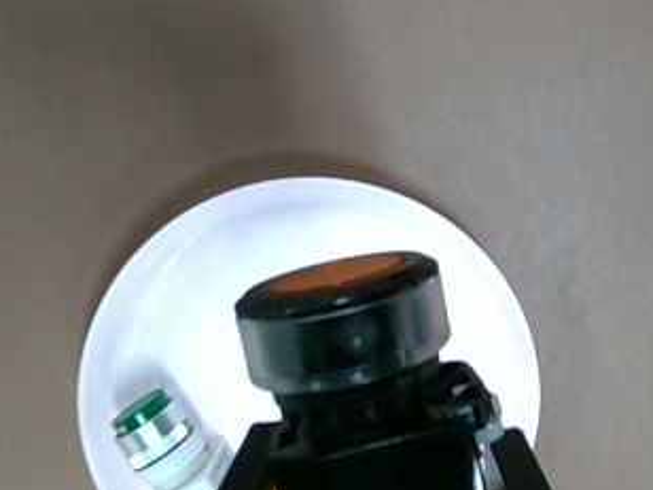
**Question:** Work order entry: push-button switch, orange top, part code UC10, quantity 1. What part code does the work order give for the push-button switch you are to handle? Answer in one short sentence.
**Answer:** The part code is UC10.

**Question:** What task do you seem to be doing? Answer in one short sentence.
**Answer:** I seem to be picking up or placing a push-button part at a round dish.

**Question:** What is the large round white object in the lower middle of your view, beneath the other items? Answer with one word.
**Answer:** Plate

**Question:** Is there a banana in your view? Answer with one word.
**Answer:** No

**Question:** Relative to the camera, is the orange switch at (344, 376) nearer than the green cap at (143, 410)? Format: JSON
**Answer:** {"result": true}

